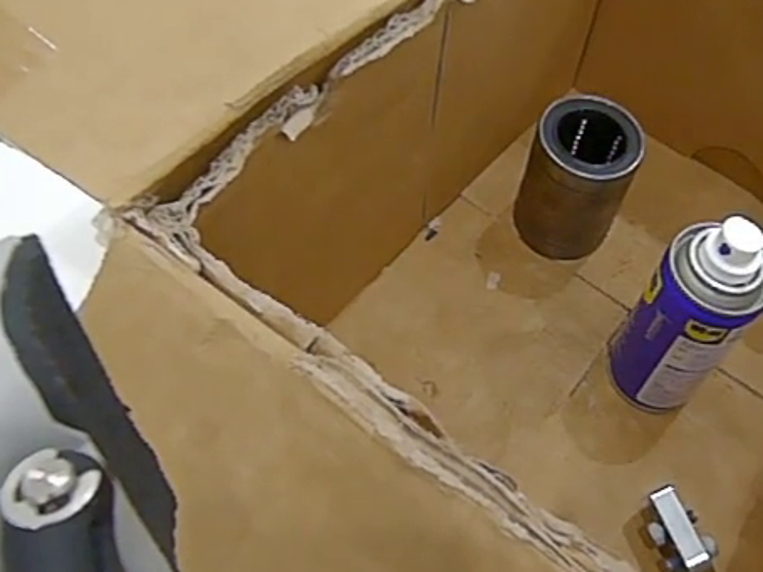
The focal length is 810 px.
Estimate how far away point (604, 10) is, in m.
0.440
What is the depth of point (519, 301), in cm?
40.2
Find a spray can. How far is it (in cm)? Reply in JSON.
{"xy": [686, 316], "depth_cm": 31.4}
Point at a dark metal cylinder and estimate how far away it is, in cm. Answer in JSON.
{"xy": [586, 175], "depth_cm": 35.8}
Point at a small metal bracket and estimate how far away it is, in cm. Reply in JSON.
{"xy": [681, 535], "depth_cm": 32.5}
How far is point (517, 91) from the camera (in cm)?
40.7
